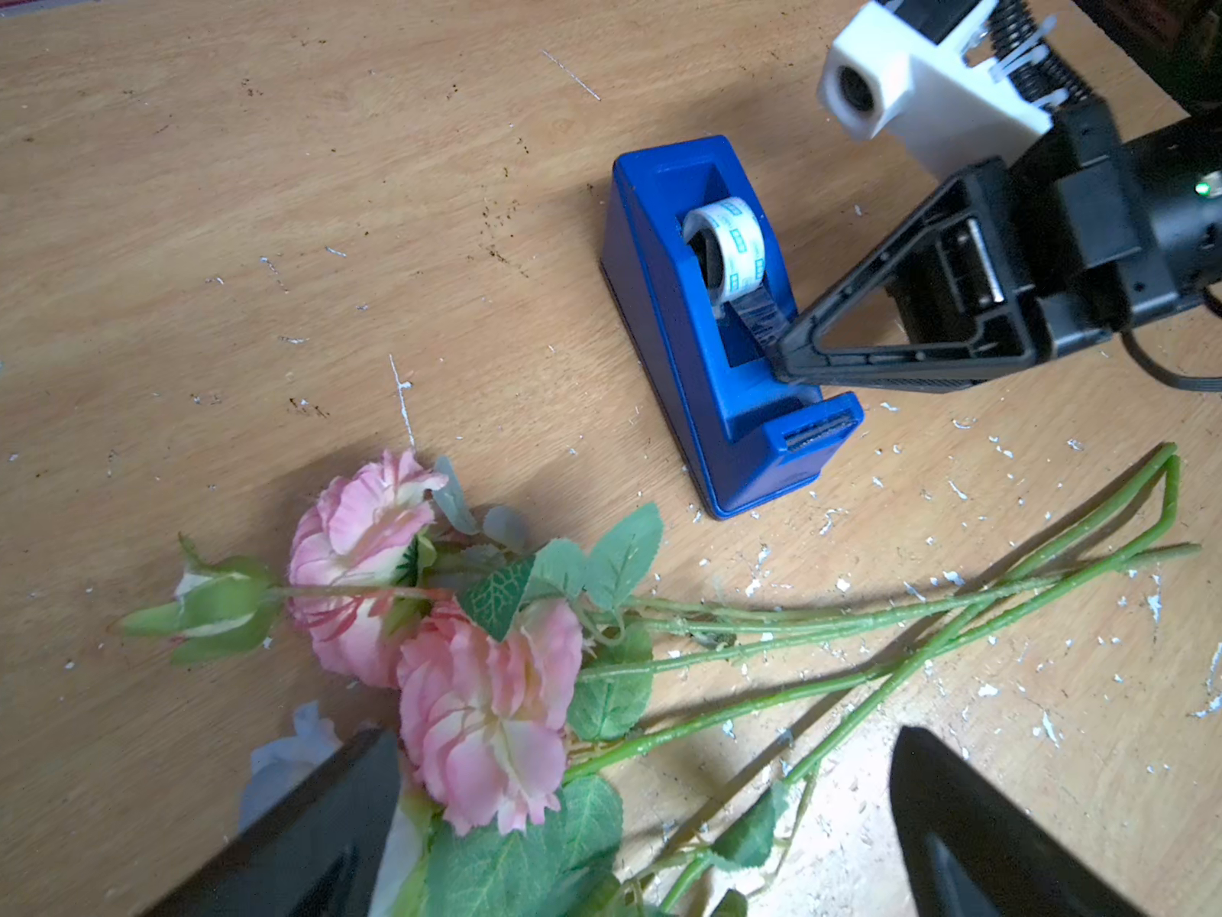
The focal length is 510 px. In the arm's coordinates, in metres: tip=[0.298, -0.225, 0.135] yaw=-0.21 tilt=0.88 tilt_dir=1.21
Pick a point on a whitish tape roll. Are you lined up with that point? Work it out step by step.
Whitish tape roll: pixel (736, 238)
Going straight down, the gripper lands at: (580, 723)
Offset right in the picture ≈ 0.051 m
Offset up in the picture ≈ 0.168 m
Picture right, in the arm's axes = (cos(yaw), sin(yaw)) = (cos(-0.21), sin(-0.21)) = (0.978, -0.208)
Picture up, in the arm's axes = (-sin(yaw), cos(yaw)) = (0.208, 0.978)
Move = offset right * picture right + offset up * picture up = 0.051 * (0.978, -0.208) + 0.168 * (0.208, 0.978) = (0.085, 0.154) m
Target = tip + move = (0.298, -0.225) + (0.085, 0.154) = (0.383, -0.071) m
Distance to move = sqrt(0.085^2 + 0.154^2) = 0.176 m
Lined up (within 0.02 m)? 0.176 >= 0.02, so no
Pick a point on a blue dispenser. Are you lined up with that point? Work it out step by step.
Blue dispenser: pixel (669, 358)
Going straight down, the gripper lands at: (580, 723)
Offset right in the picture ≈ 0.033 m
Offset up in the picture ≈ 0.141 m
Picture right, in the arm's axes = (cos(yaw), sin(yaw)) = (cos(-0.21), sin(-0.21)) = (0.978, -0.208)
Picture up, in the arm's axes = (-sin(yaw), cos(yaw)) = (0.208, 0.978)
Move = offset right * picture right + offset up * picture up = 0.033 * (0.978, -0.208) + 0.141 * (0.208, 0.978) = (0.062, 0.131) m
Target = tip + move = (0.298, -0.225) + (0.062, 0.131) = (0.360, -0.094) m
Distance to move = sqrt(0.062^2 + 0.131^2) = 0.145 m
Lined up (within 0.02 m)? 0.145 >= 0.02, so no
